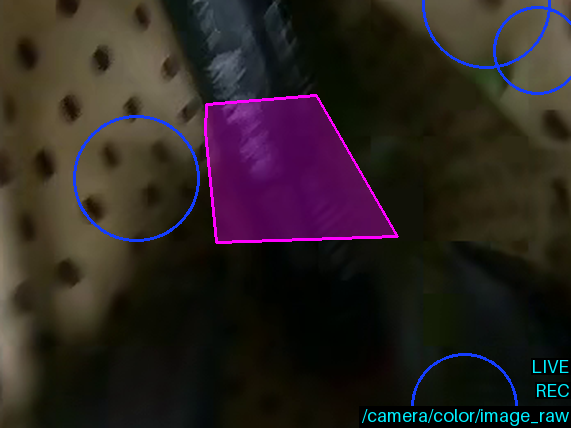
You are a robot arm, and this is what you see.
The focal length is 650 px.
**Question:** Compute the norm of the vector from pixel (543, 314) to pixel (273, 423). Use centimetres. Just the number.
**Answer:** 5.1

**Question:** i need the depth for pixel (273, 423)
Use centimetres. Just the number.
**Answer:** 10.6

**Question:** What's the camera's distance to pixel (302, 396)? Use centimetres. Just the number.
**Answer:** 10.9

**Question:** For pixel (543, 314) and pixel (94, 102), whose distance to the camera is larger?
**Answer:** pixel (94, 102)

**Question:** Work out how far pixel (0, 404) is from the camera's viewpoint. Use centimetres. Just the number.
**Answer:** 6.6

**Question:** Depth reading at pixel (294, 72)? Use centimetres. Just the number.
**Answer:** 10.2

